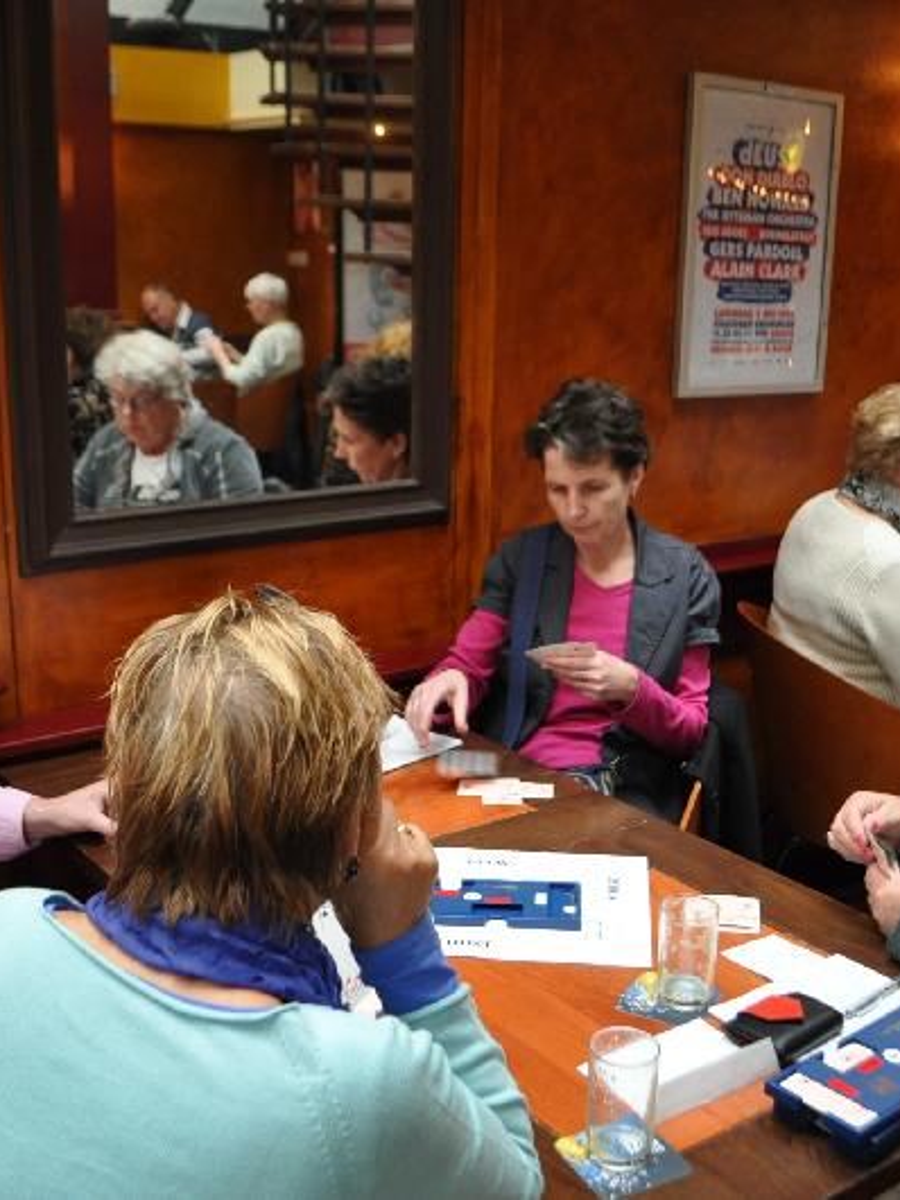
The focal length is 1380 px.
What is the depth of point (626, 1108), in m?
1.459
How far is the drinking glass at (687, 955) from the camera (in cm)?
177.2
